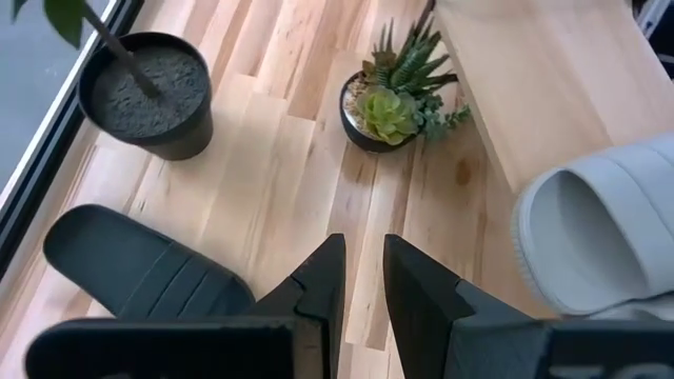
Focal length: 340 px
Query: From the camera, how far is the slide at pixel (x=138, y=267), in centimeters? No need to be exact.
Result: 33 cm
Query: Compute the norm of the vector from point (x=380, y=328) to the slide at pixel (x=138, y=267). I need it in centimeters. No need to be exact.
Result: 25 cm
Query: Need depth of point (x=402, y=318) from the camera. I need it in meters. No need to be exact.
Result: 0.08 m
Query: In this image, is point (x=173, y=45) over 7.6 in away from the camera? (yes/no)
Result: yes
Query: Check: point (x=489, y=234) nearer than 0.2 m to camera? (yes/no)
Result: no
